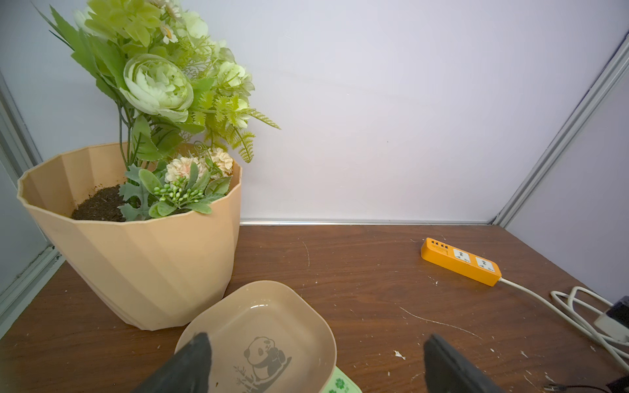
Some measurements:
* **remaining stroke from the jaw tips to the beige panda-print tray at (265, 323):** 12.9cm.
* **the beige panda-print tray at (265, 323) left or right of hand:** Left.
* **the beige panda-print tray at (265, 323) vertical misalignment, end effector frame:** Down: 15.4cm.
